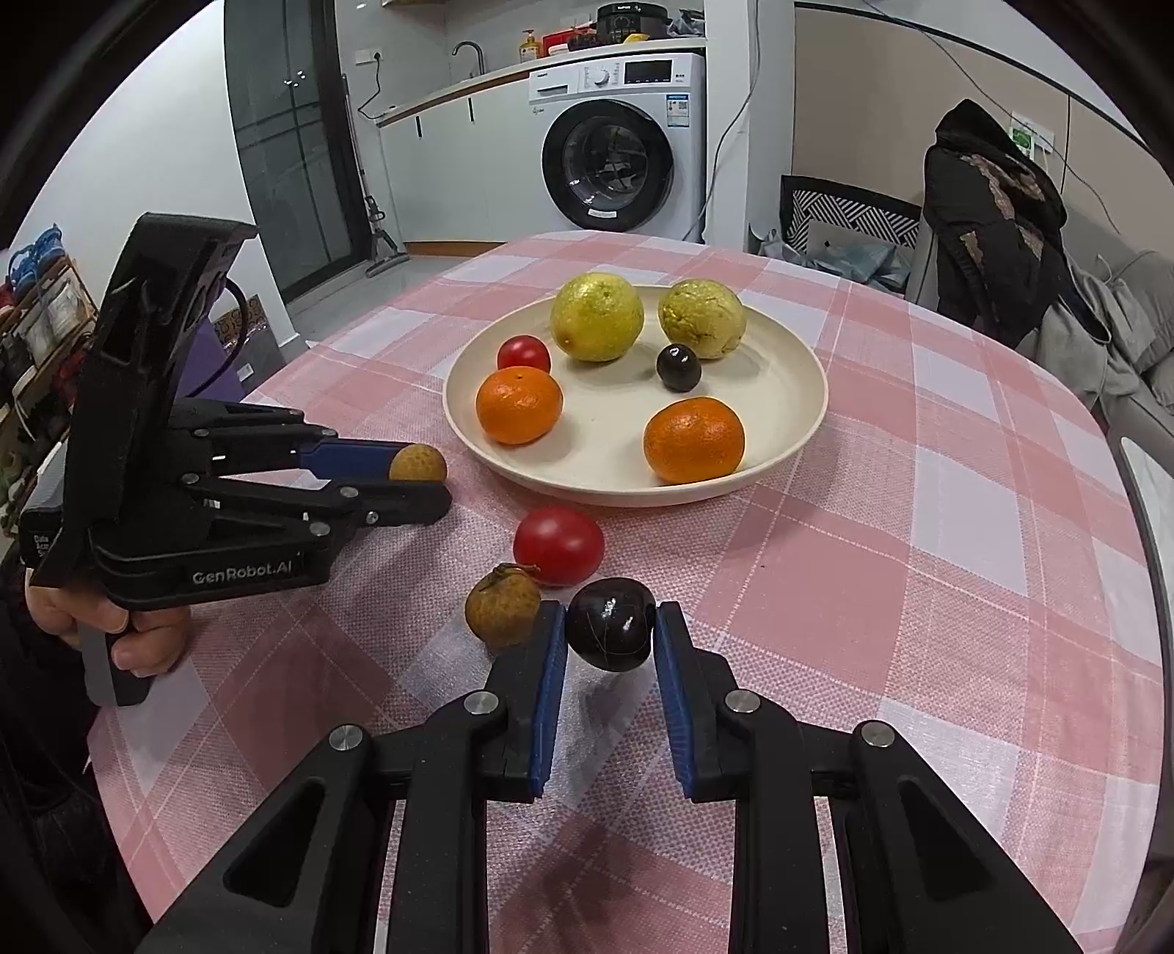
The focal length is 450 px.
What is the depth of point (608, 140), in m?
1.173
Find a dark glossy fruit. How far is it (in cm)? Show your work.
Pixel: (609, 614)
Opposite edges: (601, 669), (617, 578)
Apparent size = √((617 - 601)² + (669 - 578)²) = 92 px
Physical size ≈ 2.5 cm
Distance = focal length × physical size / apparent size = 450 × 2.5 / 92 = 12.2 cm
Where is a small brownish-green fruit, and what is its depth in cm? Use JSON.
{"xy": [503, 601], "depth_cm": 13.5}
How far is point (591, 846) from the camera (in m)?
0.103
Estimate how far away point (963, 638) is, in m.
0.132
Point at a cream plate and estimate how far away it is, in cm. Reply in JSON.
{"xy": [772, 382], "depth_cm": 23.3}
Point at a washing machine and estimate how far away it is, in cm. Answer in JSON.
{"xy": [621, 124], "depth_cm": 97.3}
